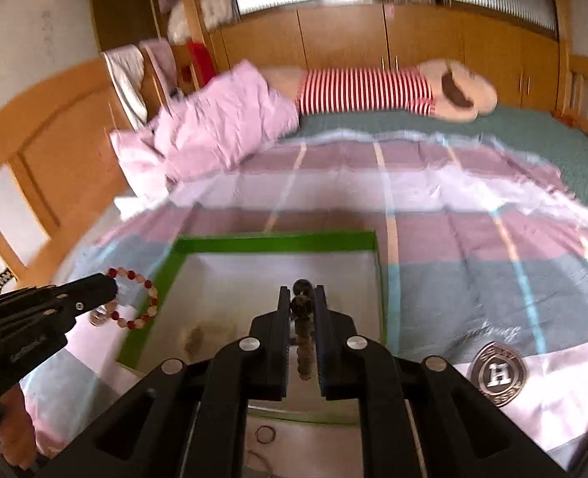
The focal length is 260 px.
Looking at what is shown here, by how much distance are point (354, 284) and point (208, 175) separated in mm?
484

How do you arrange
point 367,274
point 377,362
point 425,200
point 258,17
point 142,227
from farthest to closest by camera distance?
point 258,17, point 142,227, point 425,200, point 367,274, point 377,362

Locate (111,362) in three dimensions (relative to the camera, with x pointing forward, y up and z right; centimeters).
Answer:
(26.9, -18.0, -26.5)

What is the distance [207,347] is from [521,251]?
0.473 metres

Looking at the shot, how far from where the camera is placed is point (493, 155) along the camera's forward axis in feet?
1.555

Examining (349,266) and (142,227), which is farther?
(142,227)

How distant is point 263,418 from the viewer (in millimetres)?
216

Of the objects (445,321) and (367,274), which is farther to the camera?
(367,274)

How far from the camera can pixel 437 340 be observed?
238 mm

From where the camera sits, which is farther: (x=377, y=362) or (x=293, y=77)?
(x=293, y=77)

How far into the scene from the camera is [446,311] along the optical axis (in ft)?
0.852

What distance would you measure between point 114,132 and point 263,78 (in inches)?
19.30

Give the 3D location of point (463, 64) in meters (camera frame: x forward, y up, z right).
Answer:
(0.784, 0.797, 0.776)

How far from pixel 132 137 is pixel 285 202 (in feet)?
1.704

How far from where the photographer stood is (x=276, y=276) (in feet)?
1.161

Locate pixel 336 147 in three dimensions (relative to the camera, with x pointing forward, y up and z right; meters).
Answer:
(0.622, 0.233, 0.108)

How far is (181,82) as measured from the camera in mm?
842

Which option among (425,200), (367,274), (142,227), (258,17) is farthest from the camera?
(258,17)

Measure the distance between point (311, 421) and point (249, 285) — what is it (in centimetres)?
20.2

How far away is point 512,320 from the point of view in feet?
0.717

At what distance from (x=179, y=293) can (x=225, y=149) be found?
0.424 metres

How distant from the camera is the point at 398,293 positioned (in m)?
0.297

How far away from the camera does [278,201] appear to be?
1.636 feet
